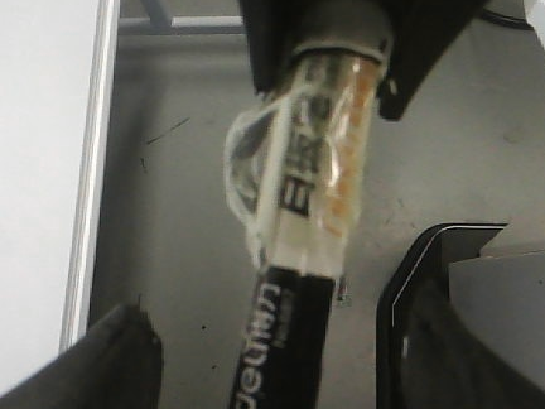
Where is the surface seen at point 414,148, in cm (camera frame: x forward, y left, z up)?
(112.7, -25.9, 10.2)

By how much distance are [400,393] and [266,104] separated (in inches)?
33.10

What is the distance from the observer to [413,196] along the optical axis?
3.603 ft

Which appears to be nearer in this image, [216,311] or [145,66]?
[216,311]

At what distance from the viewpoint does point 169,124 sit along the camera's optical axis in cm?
117.1

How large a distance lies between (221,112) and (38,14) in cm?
76.9

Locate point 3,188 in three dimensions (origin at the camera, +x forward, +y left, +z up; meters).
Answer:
(0.370, 0.159, 0.009)

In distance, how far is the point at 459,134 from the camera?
44.59 inches

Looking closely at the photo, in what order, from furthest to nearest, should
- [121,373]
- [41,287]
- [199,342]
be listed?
[199,342]
[41,287]
[121,373]

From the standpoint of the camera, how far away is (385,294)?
3.367 ft

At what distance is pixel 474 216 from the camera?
1083mm

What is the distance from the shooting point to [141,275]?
109.0cm

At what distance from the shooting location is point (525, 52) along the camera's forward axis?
1.178 m

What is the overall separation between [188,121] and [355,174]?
1.075 metres

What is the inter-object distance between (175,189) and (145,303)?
210 millimetres

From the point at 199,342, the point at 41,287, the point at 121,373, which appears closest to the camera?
the point at 121,373

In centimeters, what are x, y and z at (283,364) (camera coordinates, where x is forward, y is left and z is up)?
(11.1, -0.2, -2.9)

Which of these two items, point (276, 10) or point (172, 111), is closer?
point (276, 10)

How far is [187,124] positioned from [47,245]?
800 mm

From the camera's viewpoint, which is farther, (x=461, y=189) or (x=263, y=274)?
(x=461, y=189)

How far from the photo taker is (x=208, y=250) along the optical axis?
1.096 metres

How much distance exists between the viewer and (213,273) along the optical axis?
42.67 inches

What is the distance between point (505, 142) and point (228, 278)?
557 mm
